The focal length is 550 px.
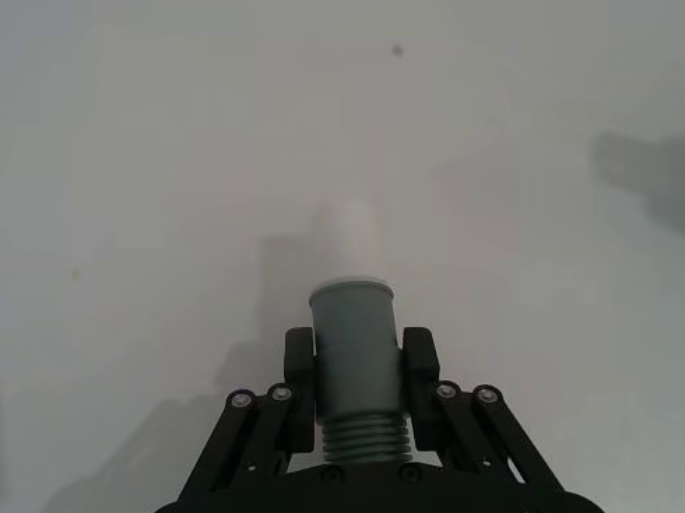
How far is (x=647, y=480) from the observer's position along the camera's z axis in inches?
7.16

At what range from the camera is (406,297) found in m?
0.210

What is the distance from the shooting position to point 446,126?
0.249 metres

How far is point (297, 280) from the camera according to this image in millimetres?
212

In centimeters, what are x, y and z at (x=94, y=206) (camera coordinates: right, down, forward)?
(-10.1, -2.0, 22.5)

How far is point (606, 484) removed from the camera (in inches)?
7.12

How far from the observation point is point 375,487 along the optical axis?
0.377 feet

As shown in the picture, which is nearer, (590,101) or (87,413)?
(87,413)

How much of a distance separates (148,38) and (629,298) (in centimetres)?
24.7

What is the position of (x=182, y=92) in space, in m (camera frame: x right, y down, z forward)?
(-0.073, -0.075, 0.255)

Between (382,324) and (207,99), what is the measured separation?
0.478ft

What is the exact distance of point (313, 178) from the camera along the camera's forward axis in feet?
0.768

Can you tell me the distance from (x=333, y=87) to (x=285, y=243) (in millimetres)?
85

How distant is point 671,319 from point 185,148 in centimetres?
20.9

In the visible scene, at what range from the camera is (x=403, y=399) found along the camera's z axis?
15.9 cm

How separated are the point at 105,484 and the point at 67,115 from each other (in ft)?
0.528

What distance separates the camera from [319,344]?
168 millimetres

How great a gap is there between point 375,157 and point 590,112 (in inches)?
4.11

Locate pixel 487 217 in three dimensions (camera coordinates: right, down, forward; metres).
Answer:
(0.060, -0.016, 0.228)
